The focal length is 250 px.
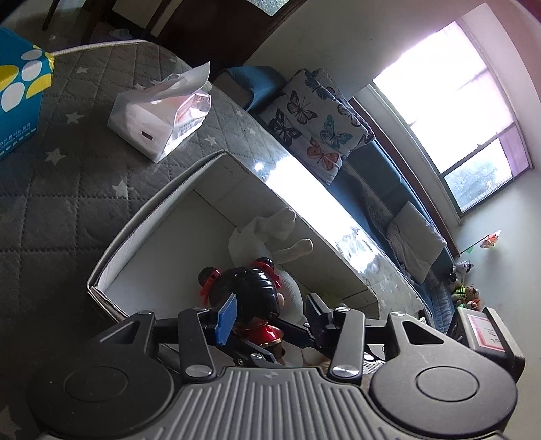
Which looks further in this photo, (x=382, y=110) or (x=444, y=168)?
(x=444, y=168)

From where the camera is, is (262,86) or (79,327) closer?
(79,327)

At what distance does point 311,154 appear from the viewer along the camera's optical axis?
144.3 centimetres

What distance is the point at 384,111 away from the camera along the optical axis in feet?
6.72

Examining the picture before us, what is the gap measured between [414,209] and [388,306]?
160.9 centimetres

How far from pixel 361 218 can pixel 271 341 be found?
5.198ft

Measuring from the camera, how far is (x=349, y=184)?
178.4 centimetres

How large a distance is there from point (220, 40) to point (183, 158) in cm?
203.3

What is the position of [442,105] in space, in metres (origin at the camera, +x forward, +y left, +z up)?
(1.932, -1.791, 1.383)

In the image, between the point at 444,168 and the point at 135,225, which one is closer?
the point at 135,225

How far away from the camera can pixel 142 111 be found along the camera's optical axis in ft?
0.71

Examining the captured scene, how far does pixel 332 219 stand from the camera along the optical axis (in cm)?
50.4

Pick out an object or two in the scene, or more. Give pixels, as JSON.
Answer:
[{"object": "blue carton", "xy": [17, 101]}]

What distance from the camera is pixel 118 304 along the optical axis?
0.16 metres

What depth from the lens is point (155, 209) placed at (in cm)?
15.4

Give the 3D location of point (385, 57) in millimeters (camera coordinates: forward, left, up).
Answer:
(1361, -833, 1314)

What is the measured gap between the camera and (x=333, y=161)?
149.0 centimetres

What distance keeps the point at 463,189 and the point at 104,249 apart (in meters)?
3.37
